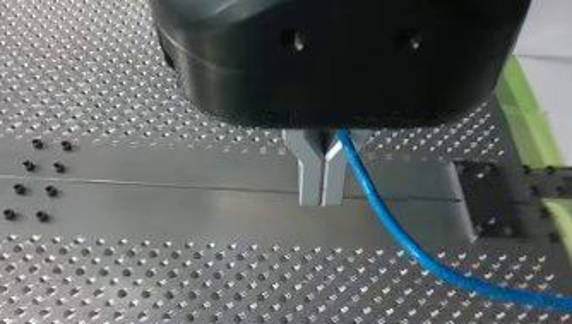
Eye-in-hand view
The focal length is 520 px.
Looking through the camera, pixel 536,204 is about 55 cm away.
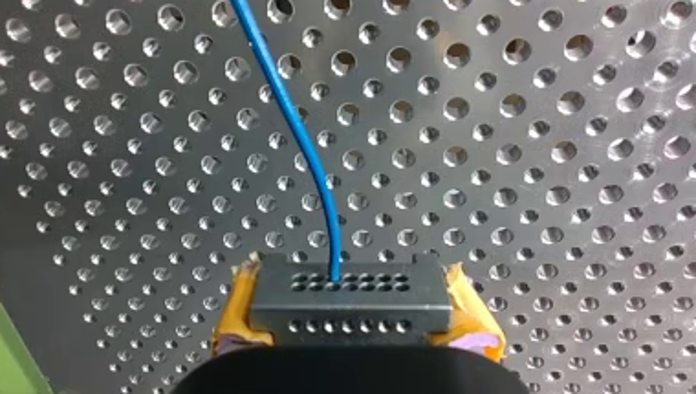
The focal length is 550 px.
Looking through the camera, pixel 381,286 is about 12 cm away.
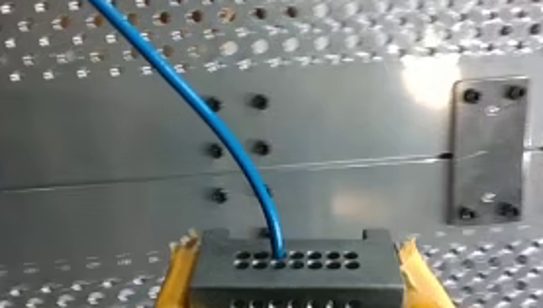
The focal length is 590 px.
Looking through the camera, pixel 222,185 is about 39 cm away.
